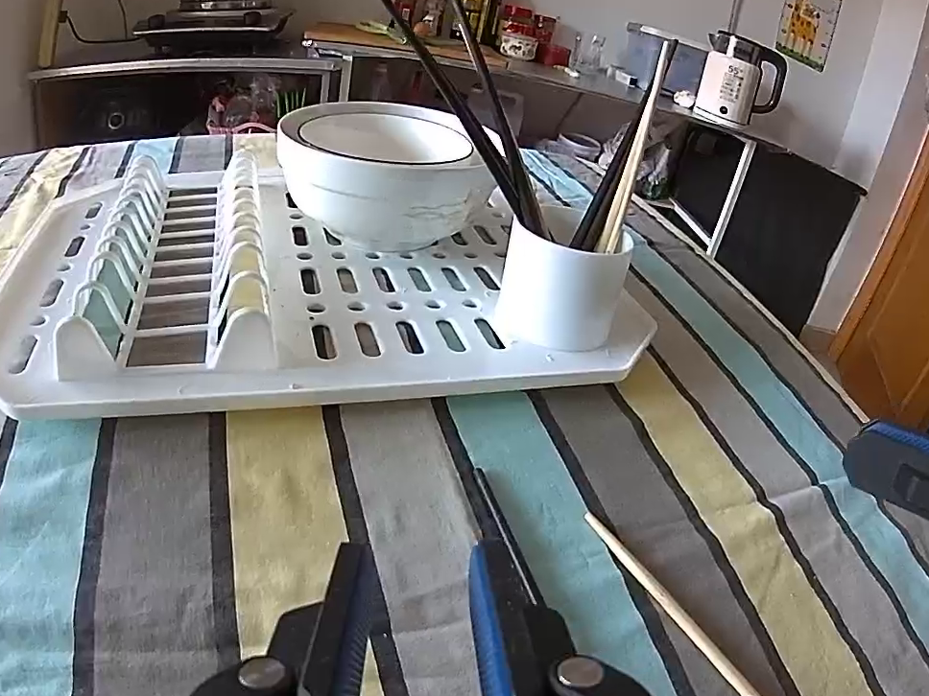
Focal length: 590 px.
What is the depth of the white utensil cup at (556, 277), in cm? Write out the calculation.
Real span ~ 6.6 cm
Edges: (504, 265), (621, 294)
Span in pixels = sqrt((621 - 504)**2 + (294 - 265)**2) = 121 px
Distance = focal length * real span / span in pixels = 590 * 6.6 / 121 = 32.2 cm
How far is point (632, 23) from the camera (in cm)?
130.5
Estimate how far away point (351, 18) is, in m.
1.37
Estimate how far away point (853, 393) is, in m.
1.65
